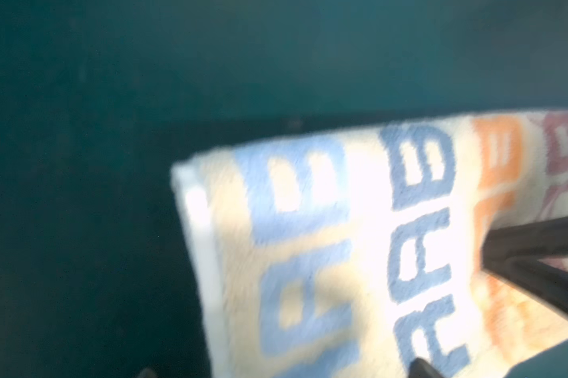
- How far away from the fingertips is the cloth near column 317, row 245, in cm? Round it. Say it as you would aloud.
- Four centimetres
